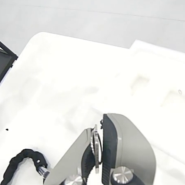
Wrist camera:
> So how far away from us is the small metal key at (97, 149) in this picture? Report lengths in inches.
4.1 inches
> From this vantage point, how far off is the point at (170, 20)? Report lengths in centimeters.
129.8 centimeters
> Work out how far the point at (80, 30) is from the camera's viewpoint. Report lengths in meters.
1.626 meters
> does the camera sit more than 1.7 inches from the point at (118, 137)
yes
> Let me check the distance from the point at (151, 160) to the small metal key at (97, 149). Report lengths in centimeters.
3.0 centimeters
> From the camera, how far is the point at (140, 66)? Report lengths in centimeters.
46.7 centimeters
